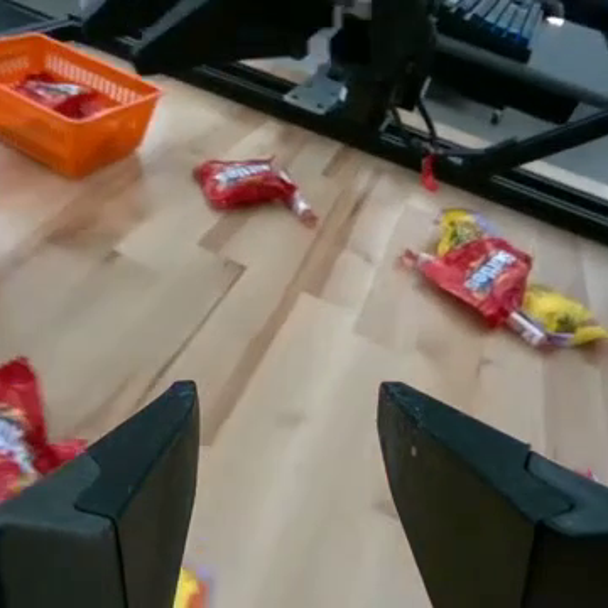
As viewed by the camera, the gripper fingers sit, relative to the yellow packet near (558, 313), on the left.
direction to move the red candy packet near (242, 184) to reach the yellow packet near (558, 313), left or right: right
Vertical direction in the photo, the red candy packet near (242, 184) to the yellow packet near (558, 313): down.
